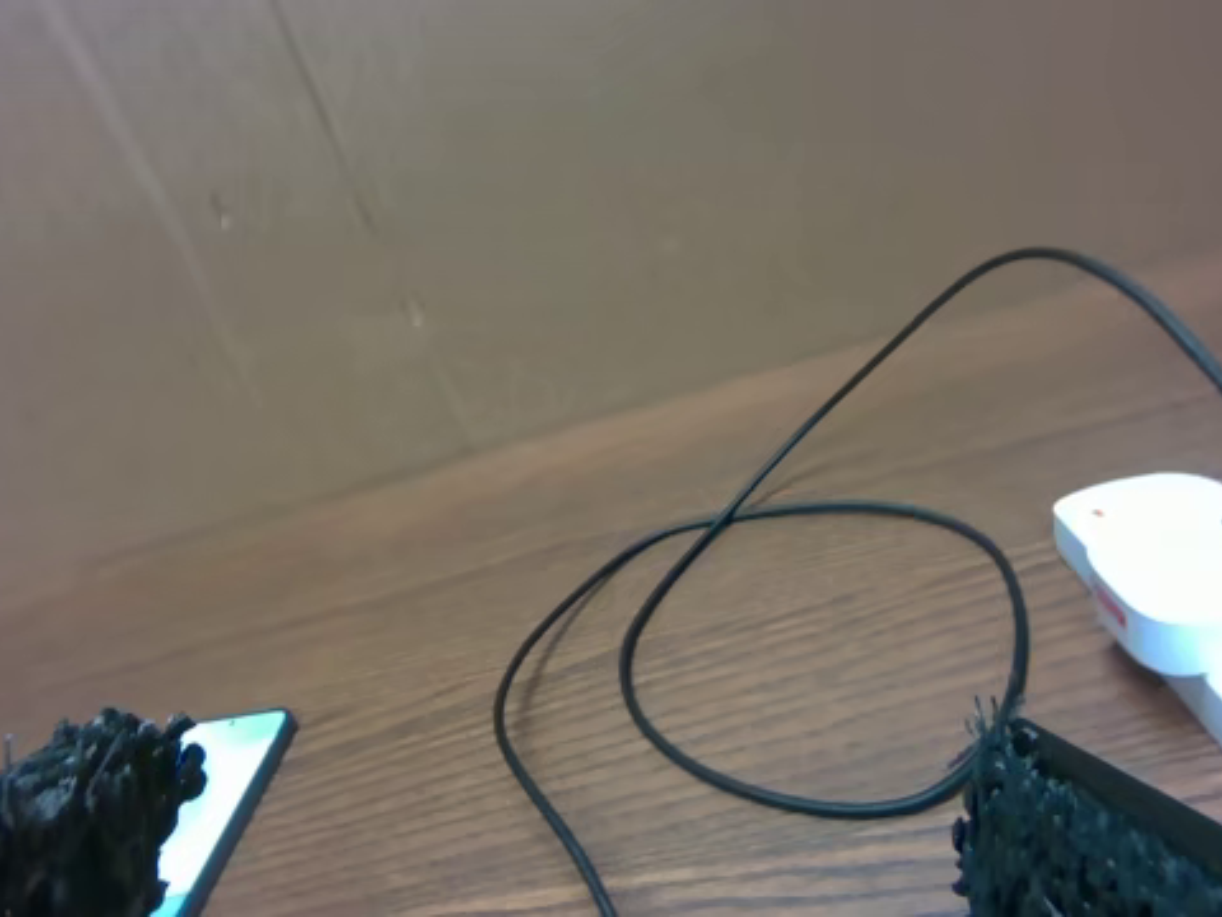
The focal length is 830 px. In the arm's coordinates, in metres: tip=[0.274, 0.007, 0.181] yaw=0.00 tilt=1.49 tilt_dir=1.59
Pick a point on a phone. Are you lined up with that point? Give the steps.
Phone: pixel (245, 739)
Going straight down, the gripper lands: below the picture
Offset right in the picture ≈ -0.248 m
Offset up in the picture ≈ 0.232 m
Picture right, in the arm's axes = (cos(yaw), sin(yaw)) = (cos(0.00), sin(0.00)) = (1.000, 0.000)
Picture up, in the arm's axes = (-sin(yaw), cos(yaw)) = (0.000, 1.000)
Move = offset right · picture right + offset up · picture up = -0.248 · (1.000, 0.000) + 0.232 · (0.000, 1.000) = (-0.248, 0.232) m
Target = tip + move = (0.274, 0.007) + (-0.248, 0.232) = (0.026, 0.239) m
Distance to move = √((-0.248)² + 0.232²) = 0.340 m
Lined up (within 0.02 m)? 0.340 ≥ 0.02, so no
